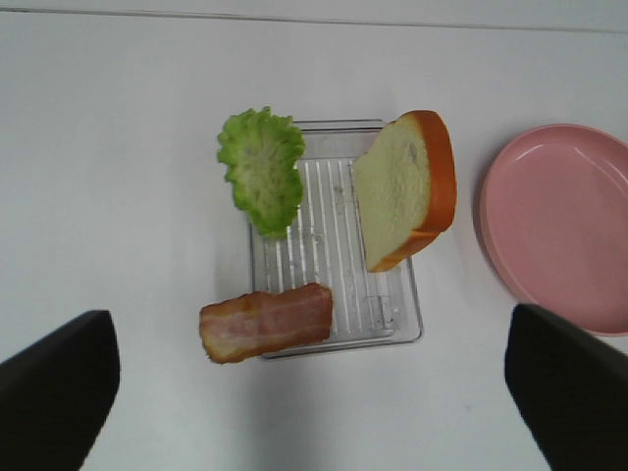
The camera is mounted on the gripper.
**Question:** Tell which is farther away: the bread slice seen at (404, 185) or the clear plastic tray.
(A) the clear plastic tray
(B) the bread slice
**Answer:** A

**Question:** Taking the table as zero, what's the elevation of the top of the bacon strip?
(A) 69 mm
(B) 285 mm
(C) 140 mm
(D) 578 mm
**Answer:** A

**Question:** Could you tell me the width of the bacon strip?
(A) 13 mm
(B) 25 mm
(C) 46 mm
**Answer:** C

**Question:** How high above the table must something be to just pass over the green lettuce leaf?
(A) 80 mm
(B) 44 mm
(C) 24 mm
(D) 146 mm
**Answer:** A

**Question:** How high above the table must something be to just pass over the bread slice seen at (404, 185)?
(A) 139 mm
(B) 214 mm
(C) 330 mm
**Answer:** A

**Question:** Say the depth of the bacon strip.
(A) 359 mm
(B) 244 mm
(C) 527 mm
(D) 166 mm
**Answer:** A

